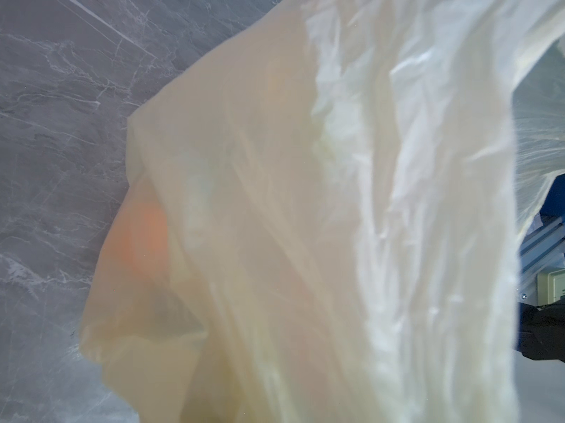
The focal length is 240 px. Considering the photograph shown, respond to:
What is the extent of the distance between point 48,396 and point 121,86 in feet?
0.871

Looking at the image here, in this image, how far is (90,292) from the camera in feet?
0.654

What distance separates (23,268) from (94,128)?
0.127m

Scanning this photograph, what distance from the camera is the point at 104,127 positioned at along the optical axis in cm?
20.6

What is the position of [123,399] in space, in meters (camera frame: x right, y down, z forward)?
(-0.144, 0.159, 0.204)

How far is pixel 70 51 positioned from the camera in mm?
195

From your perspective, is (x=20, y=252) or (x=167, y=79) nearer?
(x=20, y=252)

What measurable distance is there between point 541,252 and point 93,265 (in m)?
0.725

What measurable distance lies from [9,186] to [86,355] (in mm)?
152

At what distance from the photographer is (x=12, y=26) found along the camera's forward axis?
0.177 meters

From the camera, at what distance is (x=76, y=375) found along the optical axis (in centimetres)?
19.5

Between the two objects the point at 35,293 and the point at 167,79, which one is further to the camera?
the point at 167,79

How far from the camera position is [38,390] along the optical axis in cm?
18.4

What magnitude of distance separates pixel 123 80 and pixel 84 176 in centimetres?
9.4

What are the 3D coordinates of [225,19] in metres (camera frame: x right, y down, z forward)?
(-0.064, -0.200, 0.255)

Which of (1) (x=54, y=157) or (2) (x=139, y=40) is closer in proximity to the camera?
(1) (x=54, y=157)

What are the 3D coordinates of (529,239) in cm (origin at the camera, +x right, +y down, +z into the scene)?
(45.3, 4.7, 48.9)

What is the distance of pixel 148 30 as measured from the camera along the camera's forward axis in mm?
222

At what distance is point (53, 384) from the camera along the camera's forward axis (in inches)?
7.41

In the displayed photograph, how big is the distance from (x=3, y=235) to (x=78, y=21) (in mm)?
189

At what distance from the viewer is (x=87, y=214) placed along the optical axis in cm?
19.9
